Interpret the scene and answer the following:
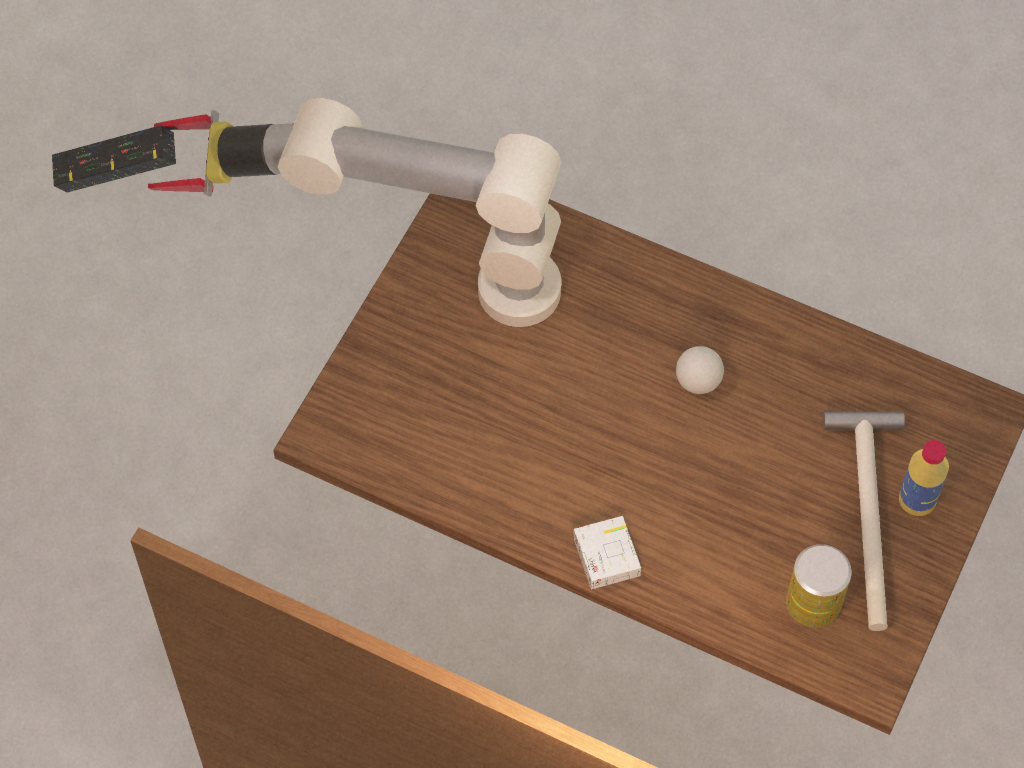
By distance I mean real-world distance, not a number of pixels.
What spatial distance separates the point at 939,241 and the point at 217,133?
1625 millimetres

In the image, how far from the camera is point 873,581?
313.1 cm

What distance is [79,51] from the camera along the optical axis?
179.96 inches

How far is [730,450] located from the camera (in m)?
3.253

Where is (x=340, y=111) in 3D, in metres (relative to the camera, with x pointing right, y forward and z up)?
(-0.235, 3.214, 0.373)

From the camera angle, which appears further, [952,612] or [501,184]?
[952,612]

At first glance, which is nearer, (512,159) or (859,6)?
(512,159)

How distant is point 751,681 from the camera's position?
3.942m

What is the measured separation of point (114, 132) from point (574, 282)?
142.4 centimetres

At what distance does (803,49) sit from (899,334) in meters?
0.657

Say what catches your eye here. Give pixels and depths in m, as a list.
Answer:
- ball (699,370): 3.243 m

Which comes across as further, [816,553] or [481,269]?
[481,269]

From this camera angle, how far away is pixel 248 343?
4255mm

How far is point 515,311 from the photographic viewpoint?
3319 mm

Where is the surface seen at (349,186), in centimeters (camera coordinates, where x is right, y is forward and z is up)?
(-30.6, 442.1, 37.2)

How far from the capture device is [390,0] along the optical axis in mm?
4635

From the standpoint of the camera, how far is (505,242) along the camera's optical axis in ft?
10.519

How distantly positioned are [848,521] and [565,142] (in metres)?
1.470
